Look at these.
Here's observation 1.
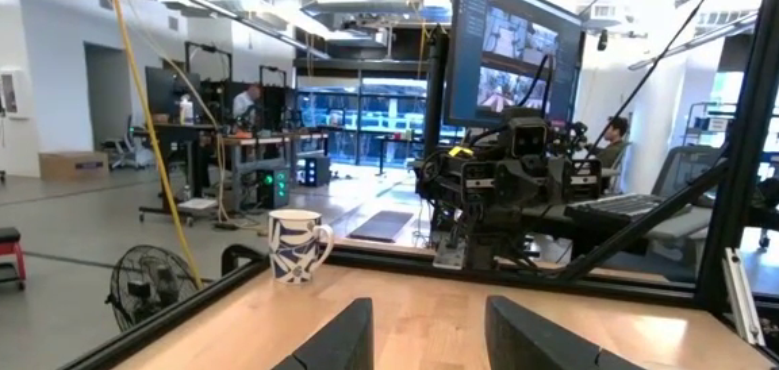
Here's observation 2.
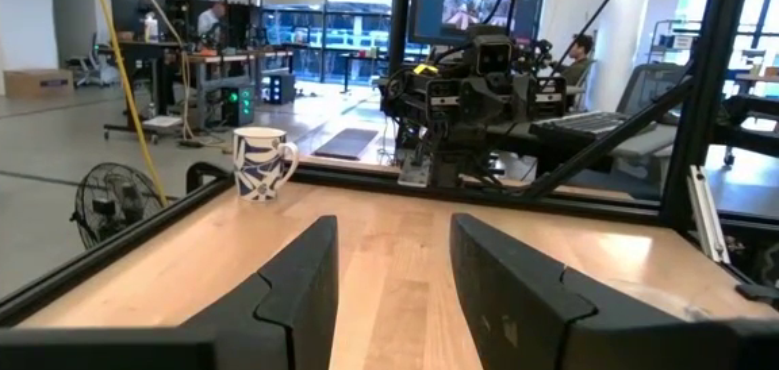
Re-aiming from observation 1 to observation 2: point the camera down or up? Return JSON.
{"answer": "down"}
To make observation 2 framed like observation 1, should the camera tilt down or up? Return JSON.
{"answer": "up"}
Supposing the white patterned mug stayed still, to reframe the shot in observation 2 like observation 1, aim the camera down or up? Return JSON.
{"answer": "up"}
